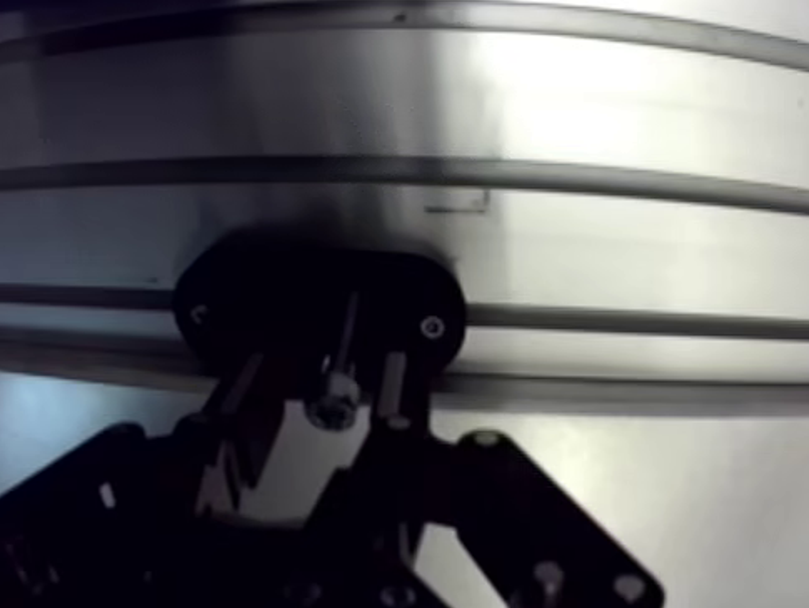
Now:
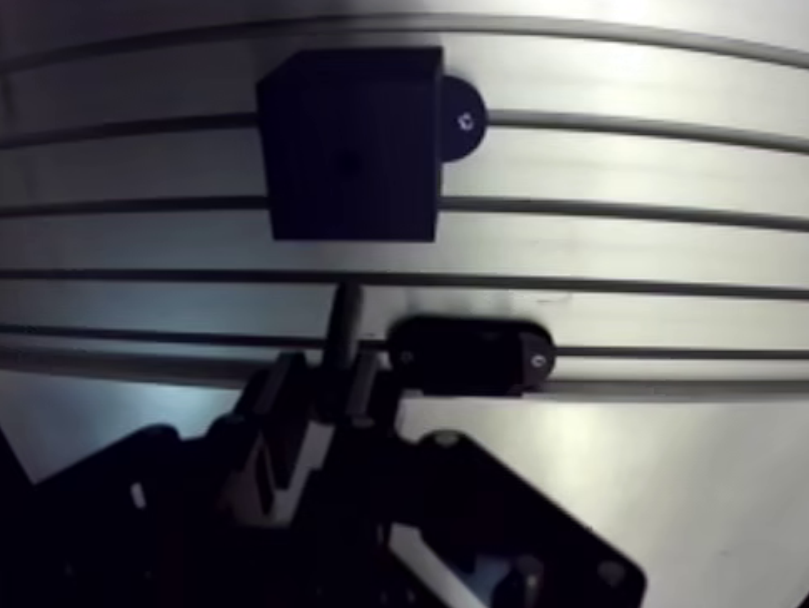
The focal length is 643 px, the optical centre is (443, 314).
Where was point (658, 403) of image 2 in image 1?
[662, 418]
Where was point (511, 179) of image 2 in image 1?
out of view
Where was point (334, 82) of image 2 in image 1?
out of view
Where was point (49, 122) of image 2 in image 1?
out of view
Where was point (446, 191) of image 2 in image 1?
[263, 1]
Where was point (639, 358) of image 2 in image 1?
[628, 333]
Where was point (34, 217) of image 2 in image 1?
out of view
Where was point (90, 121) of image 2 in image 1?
out of view
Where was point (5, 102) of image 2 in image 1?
out of view
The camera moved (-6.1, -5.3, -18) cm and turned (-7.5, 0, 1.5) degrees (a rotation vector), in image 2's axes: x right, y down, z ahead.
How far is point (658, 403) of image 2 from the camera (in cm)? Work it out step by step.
Match in image 1: (662, 418)
Lens distortion: too large to triangulate
Depth by eye ≈ 41.1 cm
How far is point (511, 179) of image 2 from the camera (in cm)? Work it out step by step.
Match in image 1: out of view, so can't triangulate
Depth by eye ≈ 33.8 cm
